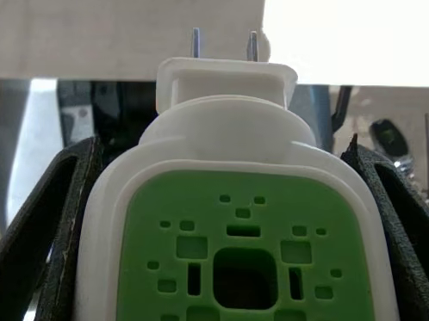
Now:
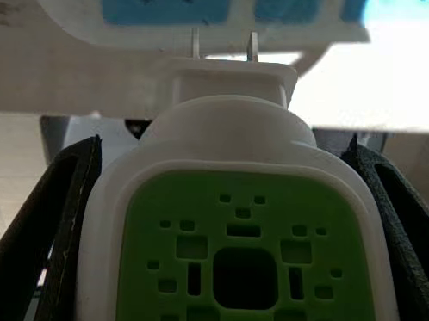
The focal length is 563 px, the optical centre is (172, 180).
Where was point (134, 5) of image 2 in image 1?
out of view
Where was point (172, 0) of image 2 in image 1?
out of view
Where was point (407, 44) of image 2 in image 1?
out of view
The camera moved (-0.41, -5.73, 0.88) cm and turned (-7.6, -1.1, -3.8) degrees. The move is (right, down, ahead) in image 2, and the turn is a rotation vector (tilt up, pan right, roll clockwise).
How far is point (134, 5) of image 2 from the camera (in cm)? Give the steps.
Same point in image 1: out of view, so can't triangulate
Depth by eye ≈ 15.6 cm
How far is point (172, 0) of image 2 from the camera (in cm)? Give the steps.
Same point in image 1: out of view, so can't triangulate
Depth by eye ≈ 15.7 cm
